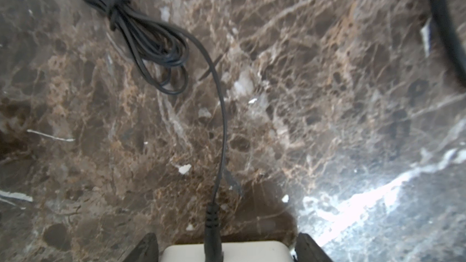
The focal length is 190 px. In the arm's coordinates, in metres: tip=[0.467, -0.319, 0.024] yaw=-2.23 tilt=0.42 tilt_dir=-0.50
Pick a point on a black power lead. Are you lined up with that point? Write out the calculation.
Black power lead: pixel (155, 41)
Spot straight below the gripper: (225, 245)
Gap right in the picture ~ -0.035 m
Gap up in the picture ~ 0.097 m
Picture right, in the arm's axes = (cos(yaw), sin(yaw)) = (cos(-2.23), sin(-2.23)) = (-0.612, -0.790)
Picture up, in the arm's axes = (-sin(yaw), cos(yaw)) = (0.790, -0.612)
Move = gap right * picture right + gap up * picture up = -0.035 * (-0.612, -0.790) + 0.097 * (0.790, -0.612) = (0.098, -0.032) m
Target = tip + move = (0.467, -0.319) + (0.098, -0.032) = (0.565, -0.351) m
Distance to move = sqrt(0.098**2 + (-0.032)**2) = 0.103 m
Lined up (within 0.02 m)? 0.103 >= 0.02, so no
